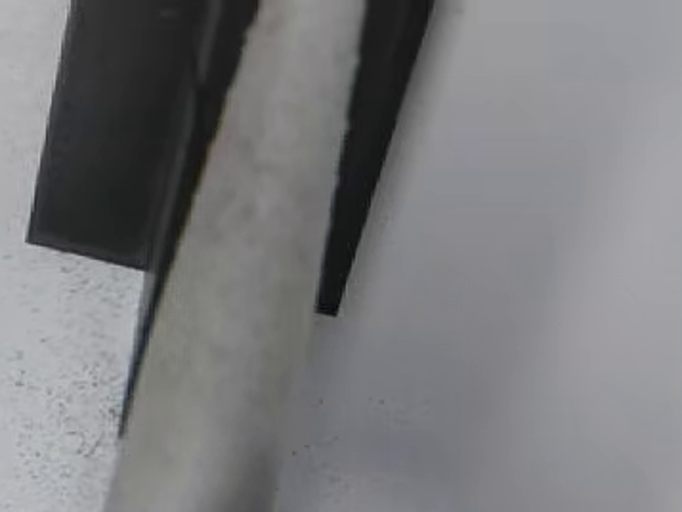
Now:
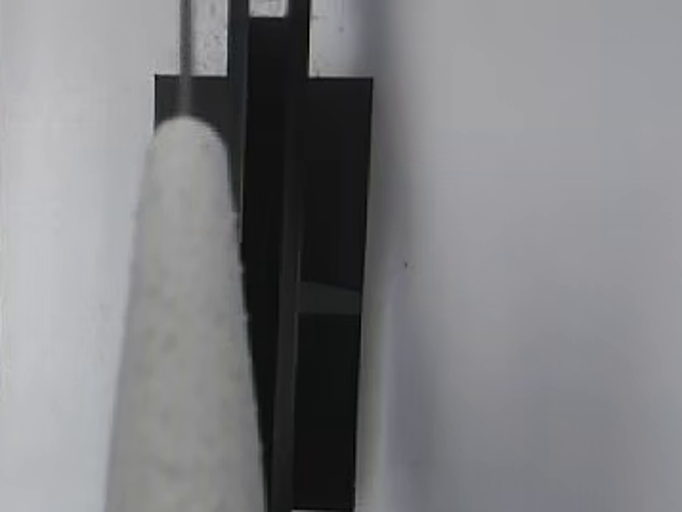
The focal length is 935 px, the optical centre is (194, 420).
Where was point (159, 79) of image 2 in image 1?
out of view
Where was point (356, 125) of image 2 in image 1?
out of view
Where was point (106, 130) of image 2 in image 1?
out of view
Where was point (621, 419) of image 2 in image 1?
out of view
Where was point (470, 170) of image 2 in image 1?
out of view
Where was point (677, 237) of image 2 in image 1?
out of view
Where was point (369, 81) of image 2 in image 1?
out of view
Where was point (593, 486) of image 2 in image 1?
out of view
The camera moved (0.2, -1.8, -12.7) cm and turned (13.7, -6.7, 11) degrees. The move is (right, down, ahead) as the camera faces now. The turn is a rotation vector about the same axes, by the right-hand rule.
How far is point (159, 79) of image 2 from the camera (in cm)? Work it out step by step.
In image 1: out of view, so can't triangulate
Estimated depth ≈ 33.9 cm
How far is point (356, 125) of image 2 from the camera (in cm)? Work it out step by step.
In image 1: out of view, so can't triangulate
Estimated depth ≈ 33.4 cm
